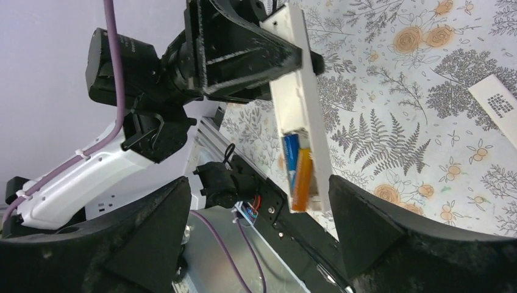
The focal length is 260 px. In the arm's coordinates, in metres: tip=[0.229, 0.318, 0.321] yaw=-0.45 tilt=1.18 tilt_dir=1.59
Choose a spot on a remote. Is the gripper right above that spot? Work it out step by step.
Remote: at (492, 94)
Going straight down, the gripper lands at: (306, 180)
Offset right in the image ≈ 0.072 m
Offset up in the image ≈ 0.097 m
Image right, in the arm's axes = (cos(yaw), sin(yaw)) = (cos(-0.45), sin(-0.45)) = (0.900, -0.435)
Image up, in the arm's axes = (-sin(yaw), cos(yaw)) = (0.435, 0.900)
Move = offset right * image right + offset up * image up = 0.072 * (0.900, -0.435) + 0.097 * (0.435, 0.900) = (0.107, 0.056) m
Target = tip + move = (0.229, 0.318) + (0.107, 0.056) = (0.336, 0.374) m
Length of the move = sqrt(0.107^2 + 0.056^2) = 0.121 m
Lined up (within 0.02 m)? 0.121 >= 0.02, so no
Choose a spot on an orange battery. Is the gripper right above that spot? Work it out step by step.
Orange battery: at (304, 166)
Going straight down, the gripper lands at: (306, 180)
Offset right in the image ≈ -0.001 m
Offset up in the image ≈ 0.009 m
Image right, in the arm's axes = (cos(yaw), sin(yaw)) = (cos(-0.45), sin(-0.45)) = (0.900, -0.435)
Image up, in the arm's axes = (-sin(yaw), cos(yaw)) = (0.435, 0.900)
Move = offset right * image right + offset up * image up = -0.001 * (0.900, -0.435) + 0.009 * (0.435, 0.900) = (0.003, 0.009) m
Target = tip + move = (0.229, 0.318) + (0.003, 0.009) = (0.232, 0.327) m
Length of the move = sqrt(0.003^2 + 0.009^2) = 0.009 m
Lined up (within 0.02 m)? 0.009 < 0.02, so yes
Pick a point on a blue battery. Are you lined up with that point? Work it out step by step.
Blue battery: at (291, 143)
Going straight down, the gripper lands at: (306, 180)
Offset right in the image ≈ -0.011 m
Offset up in the image ≈ 0.026 m
Image right, in the arm's axes = (cos(yaw), sin(yaw)) = (cos(-0.45), sin(-0.45)) = (0.900, -0.435)
Image up, in the arm's axes = (-sin(yaw), cos(yaw)) = (0.435, 0.900)
Move = offset right * image right + offset up * image up = -0.011 * (0.900, -0.435) + 0.026 * (0.435, 0.900) = (0.001, 0.028) m
Target = tip + move = (0.229, 0.318) + (0.001, 0.028) = (0.230, 0.346) m
Length of the move = sqrt(0.001^2 + 0.028^2) = 0.028 m
Lined up (within 0.02 m)? 0.028 >= 0.02, so no
